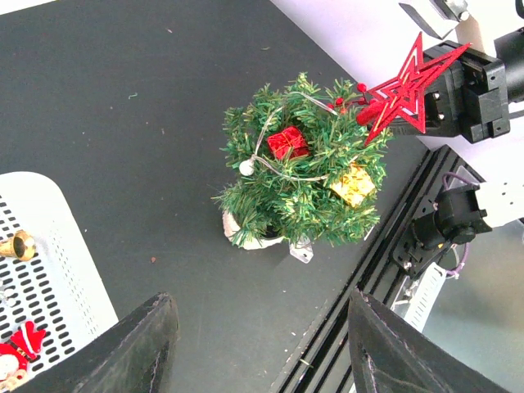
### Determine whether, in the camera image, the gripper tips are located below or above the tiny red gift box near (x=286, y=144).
below

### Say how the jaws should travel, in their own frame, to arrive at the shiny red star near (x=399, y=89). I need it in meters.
right by 0.094 m / up by 0.043 m / forward by 0.169 m

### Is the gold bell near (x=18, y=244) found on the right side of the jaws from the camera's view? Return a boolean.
false

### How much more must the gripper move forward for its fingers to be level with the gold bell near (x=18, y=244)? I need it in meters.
roughly 0.235 m

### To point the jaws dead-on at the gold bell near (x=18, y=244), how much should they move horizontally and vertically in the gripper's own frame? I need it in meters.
left by 0.289 m / down by 0.137 m

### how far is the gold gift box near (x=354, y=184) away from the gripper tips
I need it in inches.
roughly 9.5 in

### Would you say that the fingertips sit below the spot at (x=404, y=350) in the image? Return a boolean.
false

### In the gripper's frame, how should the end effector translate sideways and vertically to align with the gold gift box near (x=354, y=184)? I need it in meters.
right by 0.086 m / down by 0.053 m

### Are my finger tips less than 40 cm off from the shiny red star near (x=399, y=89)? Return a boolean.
true

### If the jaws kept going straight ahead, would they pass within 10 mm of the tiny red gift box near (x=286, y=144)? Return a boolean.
false

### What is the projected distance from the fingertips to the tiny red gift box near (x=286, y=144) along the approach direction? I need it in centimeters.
roughly 23.7 cm

